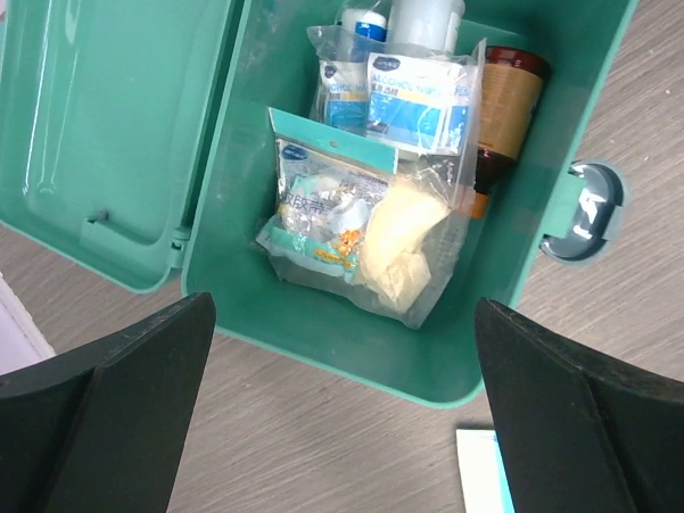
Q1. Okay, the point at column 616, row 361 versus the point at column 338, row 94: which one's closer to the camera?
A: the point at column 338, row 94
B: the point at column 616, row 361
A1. B

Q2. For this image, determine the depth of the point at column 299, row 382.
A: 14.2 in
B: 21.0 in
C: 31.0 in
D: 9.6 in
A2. A

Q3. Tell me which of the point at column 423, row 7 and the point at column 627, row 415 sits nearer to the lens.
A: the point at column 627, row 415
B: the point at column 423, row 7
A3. A

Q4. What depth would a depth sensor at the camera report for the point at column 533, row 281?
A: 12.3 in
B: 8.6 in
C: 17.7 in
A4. A

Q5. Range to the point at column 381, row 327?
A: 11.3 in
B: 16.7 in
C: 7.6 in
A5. A

